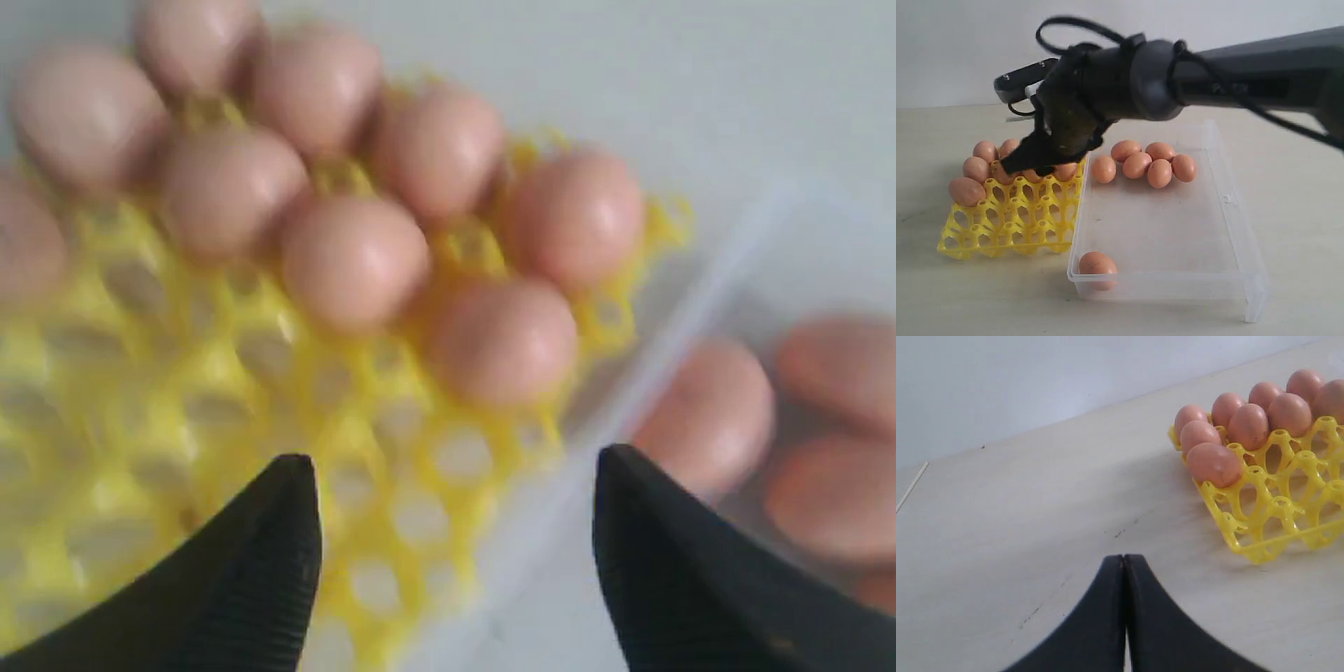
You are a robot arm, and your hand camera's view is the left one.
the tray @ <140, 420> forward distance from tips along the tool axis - 0.064 meters
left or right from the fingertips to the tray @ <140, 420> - Left
